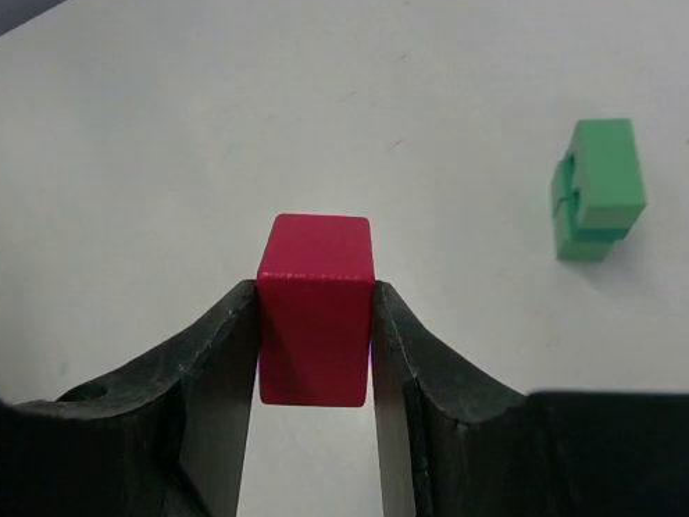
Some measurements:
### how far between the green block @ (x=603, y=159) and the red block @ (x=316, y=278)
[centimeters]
Around 24 cm, point to point.

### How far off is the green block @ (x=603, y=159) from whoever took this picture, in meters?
0.31 m or so.

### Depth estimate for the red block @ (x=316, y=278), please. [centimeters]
It's about 14 cm away.

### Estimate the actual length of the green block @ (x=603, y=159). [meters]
It comes to about 0.06 m.

